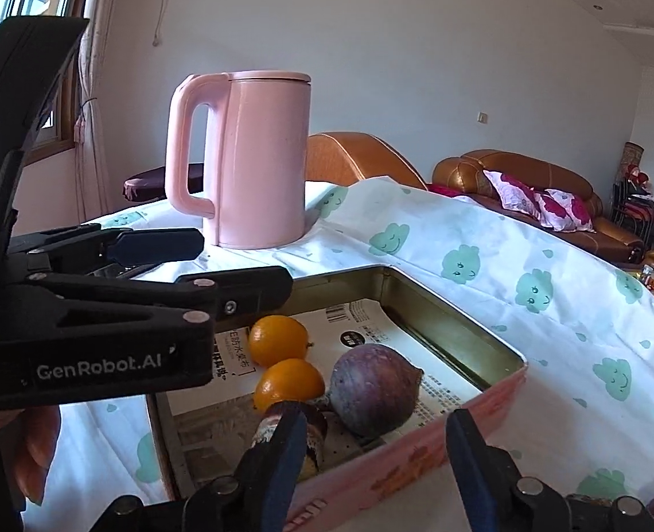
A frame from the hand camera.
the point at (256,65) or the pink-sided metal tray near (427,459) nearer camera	The pink-sided metal tray near (427,459).
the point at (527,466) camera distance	6.1 in.
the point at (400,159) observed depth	54.5 in.
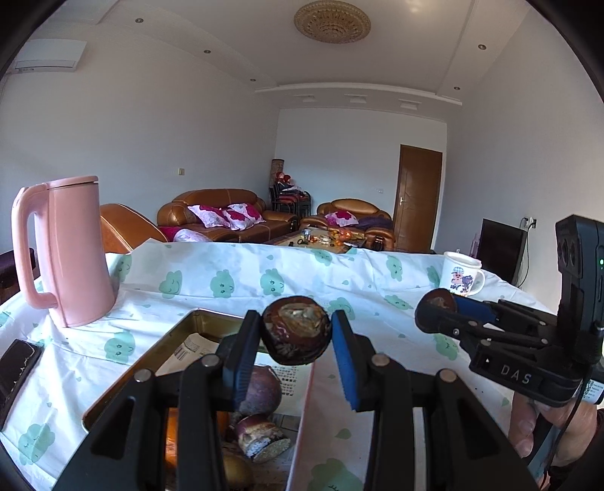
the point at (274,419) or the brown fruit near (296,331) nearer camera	The brown fruit near (296,331).
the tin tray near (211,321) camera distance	10.2 in.
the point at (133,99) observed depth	61.4 in.
